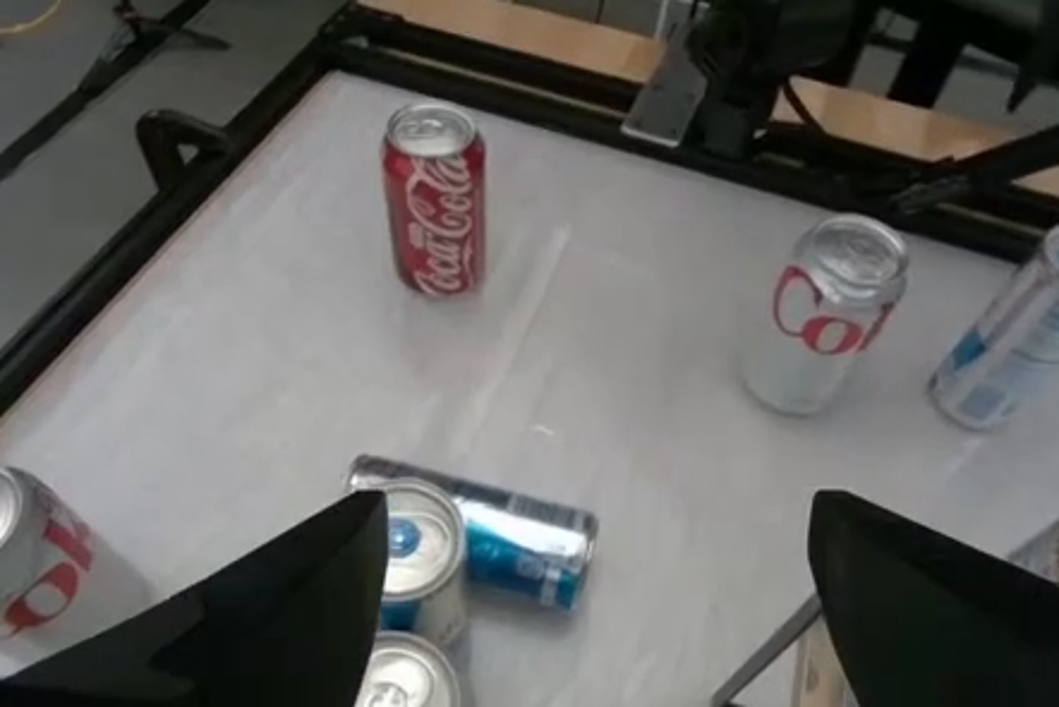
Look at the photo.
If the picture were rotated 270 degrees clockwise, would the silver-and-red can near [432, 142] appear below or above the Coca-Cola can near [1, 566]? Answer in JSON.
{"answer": "above"}
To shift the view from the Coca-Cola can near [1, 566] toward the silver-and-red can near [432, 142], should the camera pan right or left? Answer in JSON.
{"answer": "right"}
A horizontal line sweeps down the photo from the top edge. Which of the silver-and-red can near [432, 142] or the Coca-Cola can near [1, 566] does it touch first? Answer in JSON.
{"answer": "the silver-and-red can"}
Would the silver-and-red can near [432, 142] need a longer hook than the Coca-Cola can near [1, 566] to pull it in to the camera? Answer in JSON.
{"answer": "yes"}
